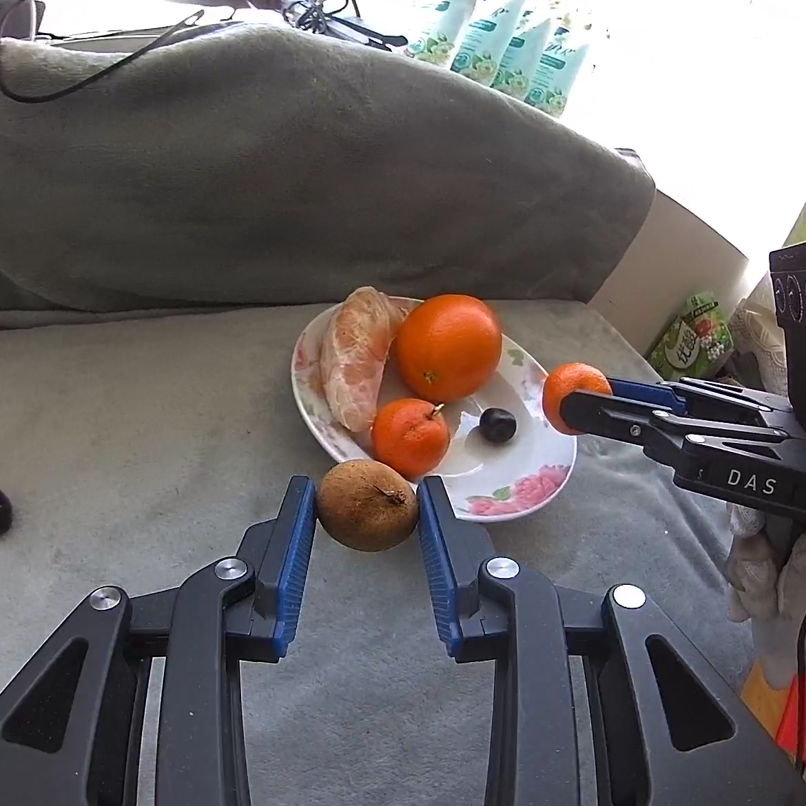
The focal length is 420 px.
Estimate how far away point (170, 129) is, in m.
0.18
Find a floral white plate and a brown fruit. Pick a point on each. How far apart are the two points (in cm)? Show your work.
Floral white plate: pixel (495, 482), depth ≈ 22.1 cm
Brown fruit: pixel (365, 504), depth ≈ 10.9 cm
Offset in the image plane ≈ 7.5 cm
Depth offset = 22.1 - 10.9 = 11.2 cm
Total distance = √(offset in the image plane² + depth offset²) = √(7.5² + 11.2²) = 13.5 cm
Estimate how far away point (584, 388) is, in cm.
18.2
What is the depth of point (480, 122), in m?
0.26
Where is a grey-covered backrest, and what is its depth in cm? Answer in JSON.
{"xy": [242, 165], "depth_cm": 21.4}
